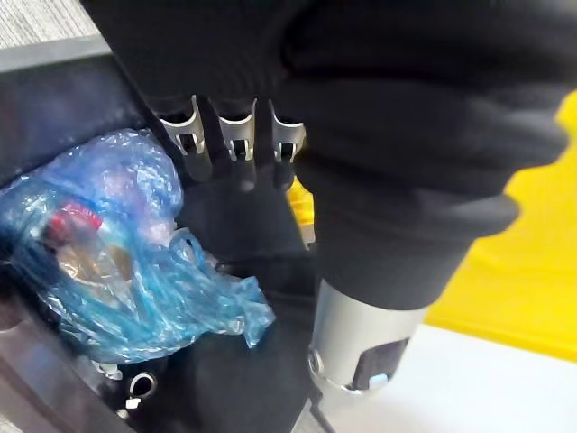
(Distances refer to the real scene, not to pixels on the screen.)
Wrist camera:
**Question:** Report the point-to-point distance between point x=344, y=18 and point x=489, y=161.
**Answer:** 4.3 cm.

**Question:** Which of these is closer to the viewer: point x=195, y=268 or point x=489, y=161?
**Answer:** Point x=489, y=161.

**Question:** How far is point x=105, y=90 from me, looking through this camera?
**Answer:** 21.9 cm.

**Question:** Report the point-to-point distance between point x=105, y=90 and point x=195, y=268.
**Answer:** 20.8 cm.

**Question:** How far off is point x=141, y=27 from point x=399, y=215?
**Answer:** 7.4 cm.

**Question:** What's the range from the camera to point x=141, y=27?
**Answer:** 6.2 cm.

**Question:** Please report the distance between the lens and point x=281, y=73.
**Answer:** 6.5 cm.

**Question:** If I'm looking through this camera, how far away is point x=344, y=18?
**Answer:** 5.0 cm.

